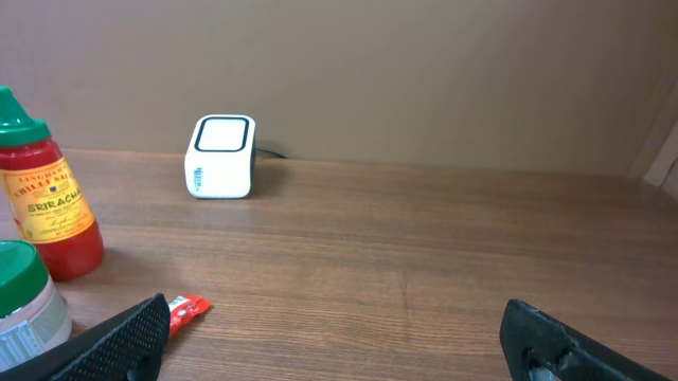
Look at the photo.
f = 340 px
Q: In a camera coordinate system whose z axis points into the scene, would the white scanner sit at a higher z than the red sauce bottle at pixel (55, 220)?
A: yes
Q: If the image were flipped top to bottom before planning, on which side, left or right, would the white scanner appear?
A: left
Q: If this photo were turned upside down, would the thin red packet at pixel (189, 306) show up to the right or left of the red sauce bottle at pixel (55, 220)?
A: left
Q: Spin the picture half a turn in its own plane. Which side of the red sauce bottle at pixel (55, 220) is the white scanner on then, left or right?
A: left
